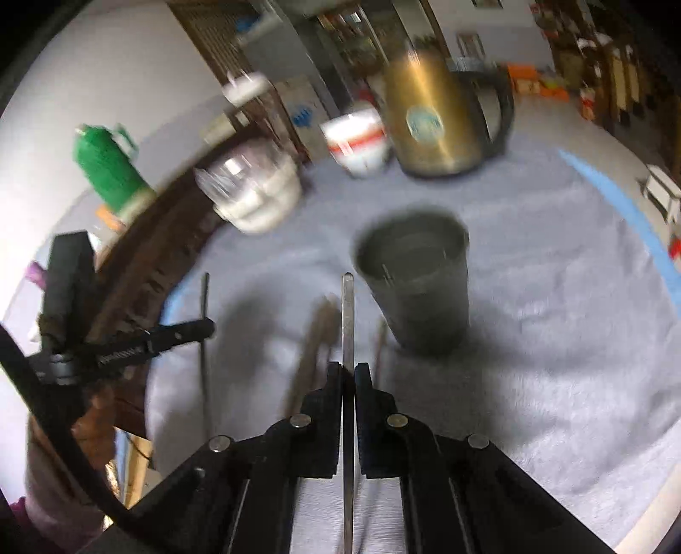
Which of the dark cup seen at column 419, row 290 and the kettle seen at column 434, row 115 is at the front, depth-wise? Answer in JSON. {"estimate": "dark cup"}
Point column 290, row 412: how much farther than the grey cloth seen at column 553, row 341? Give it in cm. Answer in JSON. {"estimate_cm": 6.5}
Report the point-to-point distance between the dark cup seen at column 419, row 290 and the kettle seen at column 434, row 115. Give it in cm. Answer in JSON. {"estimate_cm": 28.9}
